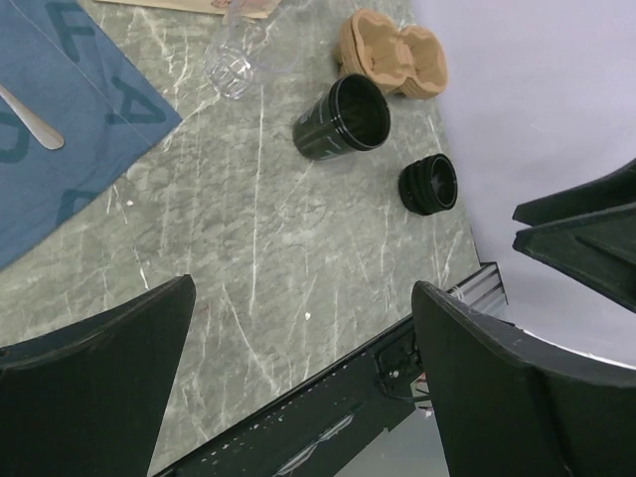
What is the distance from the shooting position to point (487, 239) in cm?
79.4

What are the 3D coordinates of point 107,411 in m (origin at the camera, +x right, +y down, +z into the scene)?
(-0.049, 0.040, 0.090)

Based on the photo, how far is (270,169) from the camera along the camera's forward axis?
487 mm

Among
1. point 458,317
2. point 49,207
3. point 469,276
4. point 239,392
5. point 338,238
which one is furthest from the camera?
point 469,276

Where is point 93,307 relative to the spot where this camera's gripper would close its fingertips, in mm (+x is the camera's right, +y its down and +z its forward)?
(-196, 43, 201)

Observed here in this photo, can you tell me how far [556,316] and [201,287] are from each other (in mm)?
671

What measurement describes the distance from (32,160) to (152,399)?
0.316 metres

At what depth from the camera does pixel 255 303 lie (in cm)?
45.2

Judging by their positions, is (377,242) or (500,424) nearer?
(500,424)

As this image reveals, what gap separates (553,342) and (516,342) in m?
0.804

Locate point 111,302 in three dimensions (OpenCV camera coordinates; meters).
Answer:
(-0.191, 0.057, 0.360)

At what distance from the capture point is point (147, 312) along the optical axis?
0.361 feet

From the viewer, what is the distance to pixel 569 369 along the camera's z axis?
68 mm

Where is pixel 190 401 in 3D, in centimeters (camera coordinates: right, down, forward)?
(-12.8, 16.3, 39.2)

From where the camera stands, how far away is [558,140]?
2.118 ft

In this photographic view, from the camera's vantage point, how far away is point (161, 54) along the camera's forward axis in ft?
1.370

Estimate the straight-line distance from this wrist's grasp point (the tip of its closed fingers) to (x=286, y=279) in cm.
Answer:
33.6

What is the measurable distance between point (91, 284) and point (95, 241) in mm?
39

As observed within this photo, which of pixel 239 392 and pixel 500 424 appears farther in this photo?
pixel 239 392

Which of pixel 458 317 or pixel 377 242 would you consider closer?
pixel 458 317

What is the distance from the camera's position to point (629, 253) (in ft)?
0.722

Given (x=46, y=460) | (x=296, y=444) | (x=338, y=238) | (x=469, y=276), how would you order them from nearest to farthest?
1. (x=46, y=460)
2. (x=296, y=444)
3. (x=338, y=238)
4. (x=469, y=276)

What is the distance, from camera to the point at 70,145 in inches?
13.82

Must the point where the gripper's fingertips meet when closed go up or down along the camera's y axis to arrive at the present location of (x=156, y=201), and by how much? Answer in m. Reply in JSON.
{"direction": "up", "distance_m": 0.058}

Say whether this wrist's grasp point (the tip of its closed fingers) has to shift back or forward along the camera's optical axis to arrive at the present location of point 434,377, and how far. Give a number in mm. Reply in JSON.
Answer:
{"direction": "back", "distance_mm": 27}

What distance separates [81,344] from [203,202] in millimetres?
357

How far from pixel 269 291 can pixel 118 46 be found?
305 mm
